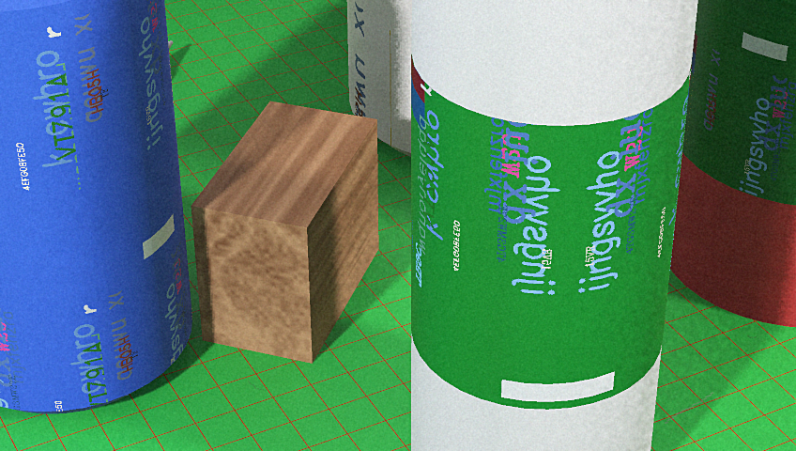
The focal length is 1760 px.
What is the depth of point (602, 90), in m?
0.35
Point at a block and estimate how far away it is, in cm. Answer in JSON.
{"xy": [287, 230], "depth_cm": 45.1}
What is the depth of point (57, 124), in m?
0.40
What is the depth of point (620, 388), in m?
0.40
